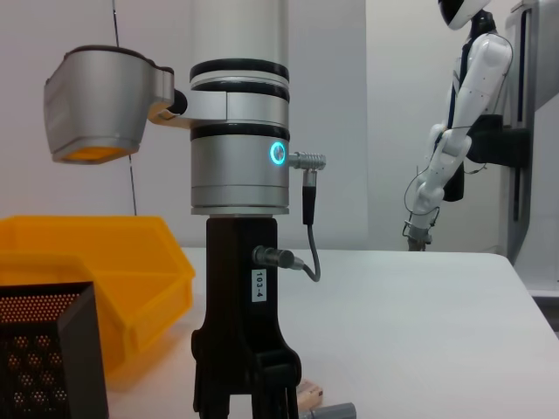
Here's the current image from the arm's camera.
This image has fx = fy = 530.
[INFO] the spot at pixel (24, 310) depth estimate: 392 mm
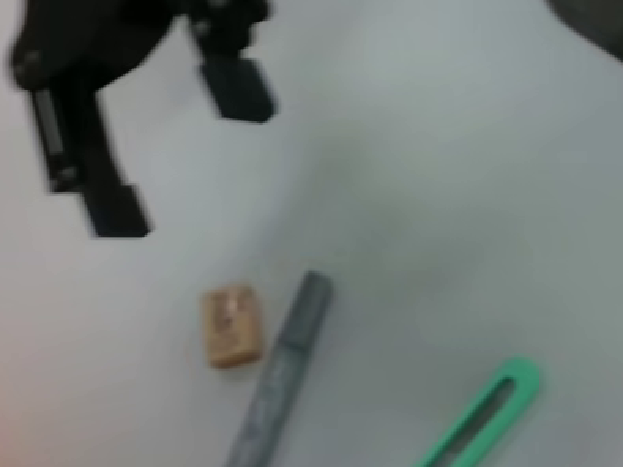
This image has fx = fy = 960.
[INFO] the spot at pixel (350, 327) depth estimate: 396 mm
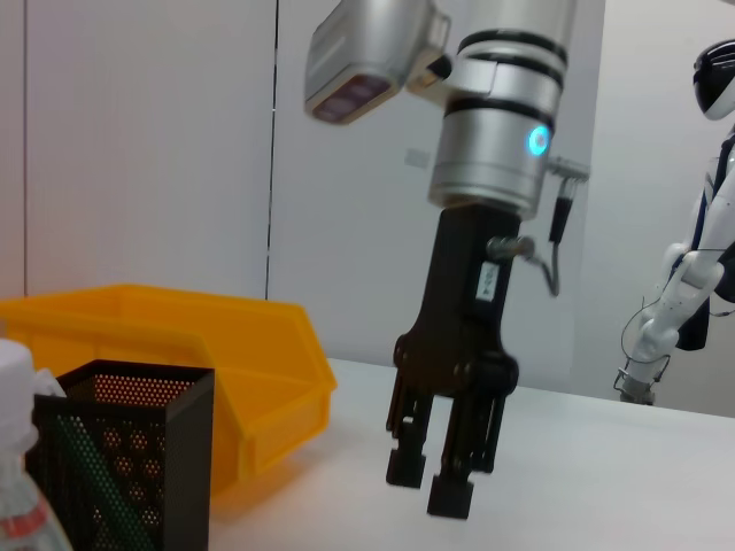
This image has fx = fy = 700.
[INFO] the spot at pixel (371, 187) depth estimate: 875 mm
